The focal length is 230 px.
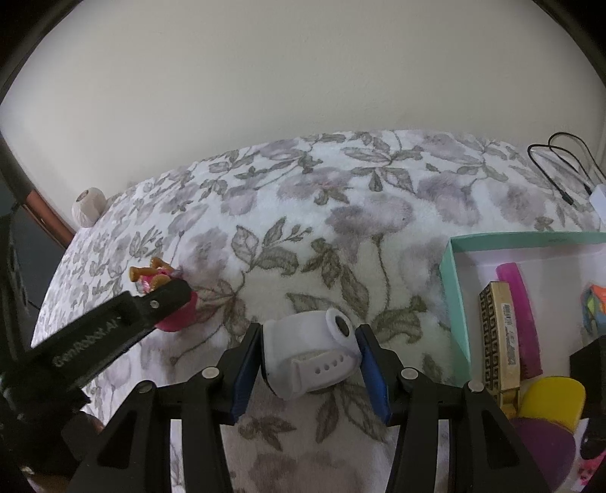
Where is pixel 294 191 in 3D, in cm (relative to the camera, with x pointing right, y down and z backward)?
(-1.2, -7.5, -22.1)

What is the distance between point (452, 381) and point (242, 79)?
0.408 meters

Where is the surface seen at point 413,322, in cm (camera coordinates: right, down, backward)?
(6.5, 3.3, -12.9)

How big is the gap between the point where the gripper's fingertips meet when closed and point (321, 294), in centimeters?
3.3

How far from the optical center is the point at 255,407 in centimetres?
12.5

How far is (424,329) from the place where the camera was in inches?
4.91

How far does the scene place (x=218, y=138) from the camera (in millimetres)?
337

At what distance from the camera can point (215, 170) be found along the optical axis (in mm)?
302

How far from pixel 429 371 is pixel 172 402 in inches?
5.02

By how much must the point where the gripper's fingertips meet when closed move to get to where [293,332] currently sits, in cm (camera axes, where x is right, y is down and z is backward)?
(-0.7, -1.0, 3.7)

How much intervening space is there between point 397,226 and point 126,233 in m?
0.392

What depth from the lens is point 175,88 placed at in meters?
0.258

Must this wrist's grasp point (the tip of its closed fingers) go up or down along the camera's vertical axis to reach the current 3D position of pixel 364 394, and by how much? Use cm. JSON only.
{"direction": "down", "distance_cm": 3.5}

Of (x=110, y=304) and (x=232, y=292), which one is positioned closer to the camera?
(x=110, y=304)

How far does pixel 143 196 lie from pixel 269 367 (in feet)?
1.439

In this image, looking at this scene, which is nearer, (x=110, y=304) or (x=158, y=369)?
(x=110, y=304)

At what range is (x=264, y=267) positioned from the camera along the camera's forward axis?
0.592 feet

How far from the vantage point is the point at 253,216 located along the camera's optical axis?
0.711 ft

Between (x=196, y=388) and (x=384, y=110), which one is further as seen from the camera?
(x=384, y=110)

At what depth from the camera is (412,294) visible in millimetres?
138

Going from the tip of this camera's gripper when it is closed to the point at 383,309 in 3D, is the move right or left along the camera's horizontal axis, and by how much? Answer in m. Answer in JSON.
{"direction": "right", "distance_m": 0.047}

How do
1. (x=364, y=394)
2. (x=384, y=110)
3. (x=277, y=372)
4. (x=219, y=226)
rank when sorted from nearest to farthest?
(x=277, y=372)
(x=364, y=394)
(x=219, y=226)
(x=384, y=110)

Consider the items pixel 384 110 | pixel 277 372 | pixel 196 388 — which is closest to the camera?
pixel 196 388

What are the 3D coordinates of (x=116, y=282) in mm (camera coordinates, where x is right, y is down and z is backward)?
(-259, 20, -238)

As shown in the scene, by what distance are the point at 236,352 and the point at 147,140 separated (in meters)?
0.509

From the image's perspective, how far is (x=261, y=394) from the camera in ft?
0.422

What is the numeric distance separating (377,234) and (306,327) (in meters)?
0.106
